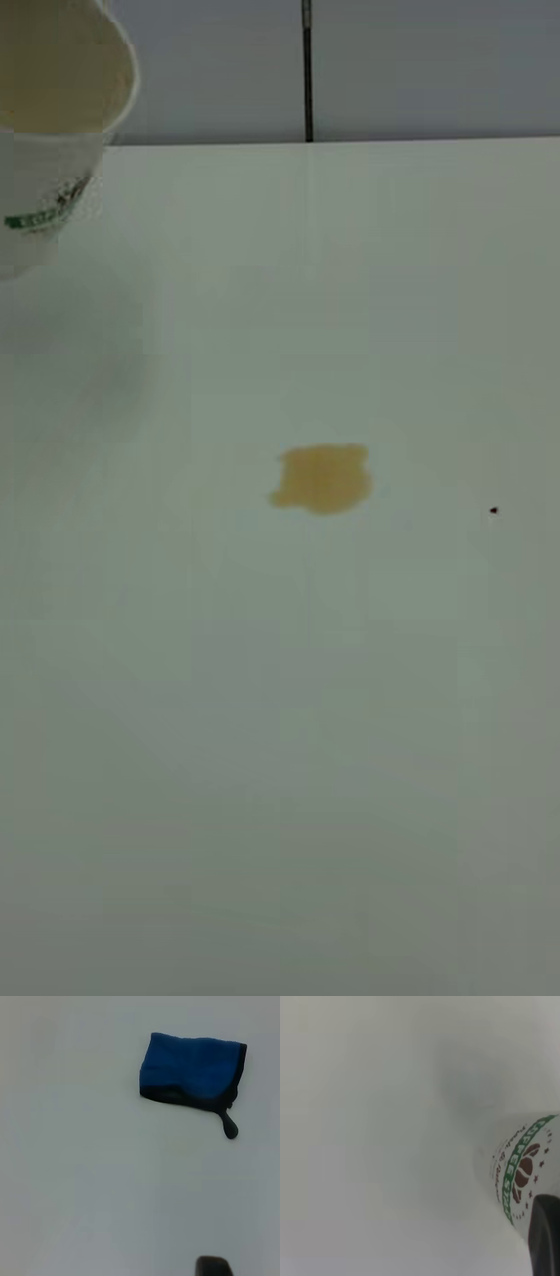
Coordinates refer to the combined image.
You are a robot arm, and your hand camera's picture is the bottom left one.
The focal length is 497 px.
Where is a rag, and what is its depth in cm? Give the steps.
Location: (192, 1071)
Edges: (139, 1080), (237, 1090)
Span in pixels = √((237 − 139)² + (1090 − 1080)²) = 99 px
Physical span ≈ 11.5 cm
Distance from the camera = focal length × physical span ÷ span in pixels = 497 × 11.5 ÷ 99 = 57.7 cm
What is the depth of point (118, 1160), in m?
0.549
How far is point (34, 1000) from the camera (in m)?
0.682
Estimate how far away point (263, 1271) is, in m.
0.484
